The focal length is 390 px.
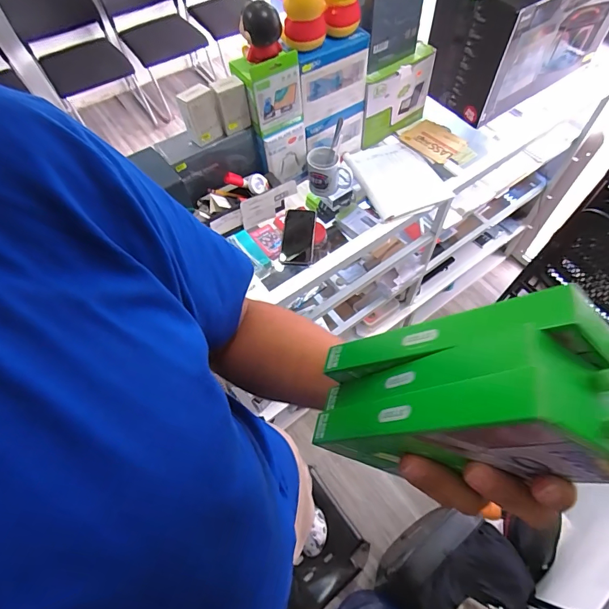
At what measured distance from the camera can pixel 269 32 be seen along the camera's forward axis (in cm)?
68.8

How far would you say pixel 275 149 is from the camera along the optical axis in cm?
88.6

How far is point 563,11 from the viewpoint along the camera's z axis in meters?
0.915

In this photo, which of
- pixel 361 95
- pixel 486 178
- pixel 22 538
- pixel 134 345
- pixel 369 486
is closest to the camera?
pixel 22 538

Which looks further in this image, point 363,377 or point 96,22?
point 96,22

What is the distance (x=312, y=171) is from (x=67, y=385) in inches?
33.82

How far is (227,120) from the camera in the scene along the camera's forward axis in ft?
2.612

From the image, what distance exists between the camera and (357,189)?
1263mm

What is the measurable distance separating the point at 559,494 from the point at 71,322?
24.9 centimetres

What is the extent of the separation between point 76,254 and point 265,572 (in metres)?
0.274

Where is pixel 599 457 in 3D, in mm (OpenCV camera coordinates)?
(124, 65, 157)

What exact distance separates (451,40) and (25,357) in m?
1.253

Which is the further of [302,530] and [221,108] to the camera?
[221,108]

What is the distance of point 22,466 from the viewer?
0.521ft

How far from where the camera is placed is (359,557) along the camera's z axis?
1.211m

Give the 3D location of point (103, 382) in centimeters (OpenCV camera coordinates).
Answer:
(-9.1, 3.5, 19.0)

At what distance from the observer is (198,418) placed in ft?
0.742

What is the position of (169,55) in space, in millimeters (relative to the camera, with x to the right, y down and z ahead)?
(-812, -1524, 2408)

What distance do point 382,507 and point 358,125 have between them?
1.421m

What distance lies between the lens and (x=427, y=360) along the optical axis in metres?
0.215

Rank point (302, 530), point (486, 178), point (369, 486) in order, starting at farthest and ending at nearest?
point (369, 486)
point (486, 178)
point (302, 530)

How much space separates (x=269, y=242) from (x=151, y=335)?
1.057 m

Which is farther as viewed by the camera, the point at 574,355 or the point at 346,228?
the point at 346,228
